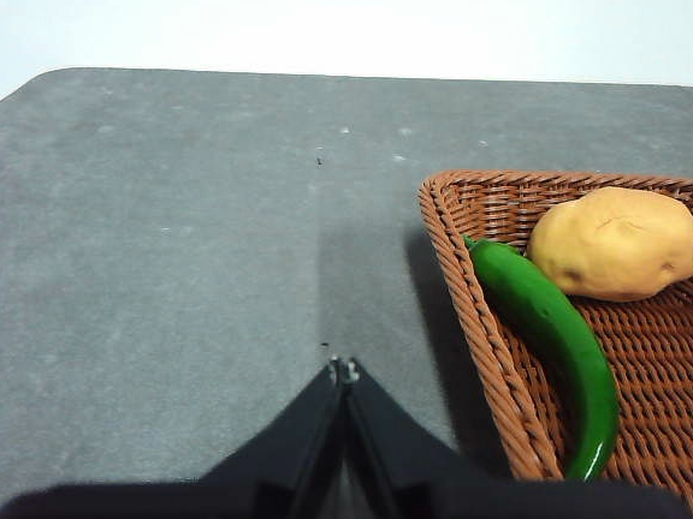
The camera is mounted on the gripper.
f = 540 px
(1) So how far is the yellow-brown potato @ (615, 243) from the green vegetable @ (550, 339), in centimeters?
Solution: Roughly 7 centimeters
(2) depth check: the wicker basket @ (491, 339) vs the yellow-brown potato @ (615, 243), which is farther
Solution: The yellow-brown potato
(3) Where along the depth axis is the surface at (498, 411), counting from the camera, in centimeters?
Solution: Roughly 19 centimeters
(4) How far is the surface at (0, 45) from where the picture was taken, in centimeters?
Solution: Roughly 69 centimeters
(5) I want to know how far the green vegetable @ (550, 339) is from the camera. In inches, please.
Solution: Roughly 11 inches
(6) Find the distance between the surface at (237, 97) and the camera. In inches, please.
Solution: Roughly 25 inches
